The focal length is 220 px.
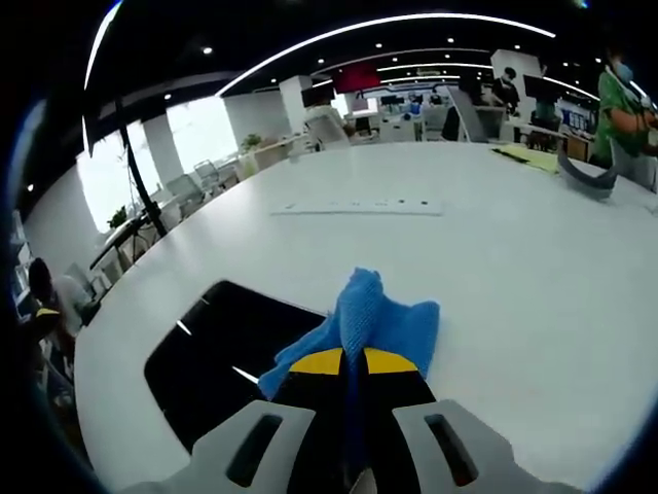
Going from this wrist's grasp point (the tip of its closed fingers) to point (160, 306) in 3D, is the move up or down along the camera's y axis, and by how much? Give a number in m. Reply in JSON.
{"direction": "down", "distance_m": 0.023}

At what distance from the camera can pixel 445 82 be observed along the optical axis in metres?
4.19

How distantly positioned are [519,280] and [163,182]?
192.60 inches

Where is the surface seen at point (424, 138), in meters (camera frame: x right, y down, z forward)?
(0.959, -1.320, 2.135)

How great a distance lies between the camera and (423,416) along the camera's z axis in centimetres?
5.0

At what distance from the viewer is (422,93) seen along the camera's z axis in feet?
15.60

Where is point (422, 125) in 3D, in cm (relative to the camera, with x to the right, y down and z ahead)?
(90.6, -142.9, 201.0)

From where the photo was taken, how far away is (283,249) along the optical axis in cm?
27.1

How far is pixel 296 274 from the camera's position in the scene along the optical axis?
0.22m

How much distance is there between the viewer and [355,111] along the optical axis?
2.39 metres

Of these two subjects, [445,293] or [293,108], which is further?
[293,108]

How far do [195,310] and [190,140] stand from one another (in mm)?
5024

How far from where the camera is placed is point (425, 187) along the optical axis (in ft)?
1.10

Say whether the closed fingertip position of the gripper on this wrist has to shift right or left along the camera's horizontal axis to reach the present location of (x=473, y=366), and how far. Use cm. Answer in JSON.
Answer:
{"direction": "right", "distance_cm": 7.2}

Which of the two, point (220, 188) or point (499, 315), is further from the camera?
point (220, 188)

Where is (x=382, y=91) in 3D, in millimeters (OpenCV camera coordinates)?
(1299, -5032, 5307)

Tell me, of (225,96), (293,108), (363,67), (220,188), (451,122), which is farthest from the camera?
(293,108)

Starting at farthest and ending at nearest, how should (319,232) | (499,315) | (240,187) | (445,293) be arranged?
(240,187) → (319,232) → (445,293) → (499,315)

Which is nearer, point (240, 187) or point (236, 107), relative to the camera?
point (240, 187)

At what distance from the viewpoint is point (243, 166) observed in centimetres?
337.9

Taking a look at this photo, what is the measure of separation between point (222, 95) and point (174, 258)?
5702 millimetres

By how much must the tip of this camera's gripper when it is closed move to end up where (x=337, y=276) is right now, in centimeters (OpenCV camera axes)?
(-1.5, -3.3, 7.8)

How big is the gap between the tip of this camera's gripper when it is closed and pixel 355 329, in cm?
1.9

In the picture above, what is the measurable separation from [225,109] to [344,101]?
9.901 ft

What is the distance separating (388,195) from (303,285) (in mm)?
213

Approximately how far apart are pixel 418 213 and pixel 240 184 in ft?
2.45

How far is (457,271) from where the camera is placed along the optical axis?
0.571 feet
